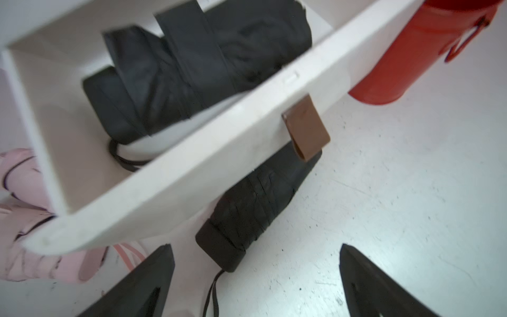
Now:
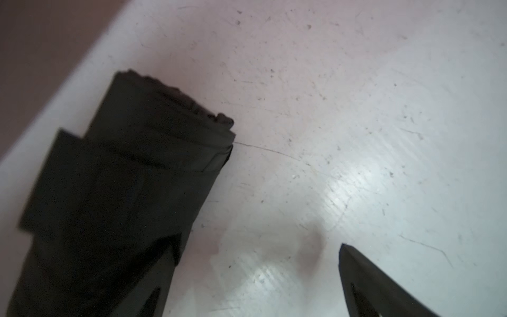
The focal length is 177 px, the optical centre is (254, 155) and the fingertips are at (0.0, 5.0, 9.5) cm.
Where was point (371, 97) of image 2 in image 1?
[413, 174]
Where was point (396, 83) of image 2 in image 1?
[427, 170]
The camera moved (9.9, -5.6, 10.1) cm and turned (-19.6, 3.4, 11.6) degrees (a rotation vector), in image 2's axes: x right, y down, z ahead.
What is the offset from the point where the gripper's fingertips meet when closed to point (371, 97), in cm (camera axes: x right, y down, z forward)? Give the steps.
Same point in image 1: (413, 174)
Lens distortion: small
Corrected for the turn = (413, 174) rotated by (19.6, -3.4, -11.6) degrees = (397, 82)
Shift in x = 397 - 371 = 26 px
Pixels from centre = 397 - 254 = 143 px
Depth = (focal length · move right - pixels from centre · move ahead) / shift = (177 · 9.9 - 143 · 10.1) / 26 = (1752.3 - 1444.3) / 26 = 308 / 26 = 11.8 cm
Right of the camera ≈ 7.7 cm
Down from the camera ≈ -3.7 cm
Offset = (right, down, depth) - fingertips = (7.7, -3.7, 11.8) - (0.0, 5.0, 9.5) = (7.7, -8.7, 2.3) cm
Would closing now pinch that exact spot? no
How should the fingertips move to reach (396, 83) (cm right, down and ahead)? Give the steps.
Same point in image 1: (427, 170)
Lens distortion: small, but non-square pixels can throw off triangulation
Estimated depth ≈ 10.9 cm
Right of the camera ≈ 8.7 cm
Down from the camera ≈ -4.2 cm
Offset = (right, down, depth) - fingertips = (8.7, -4.2, 10.9) - (0.0, 5.0, 9.5) = (8.7, -9.2, 1.4) cm
Would closing now pinch that exact spot? no
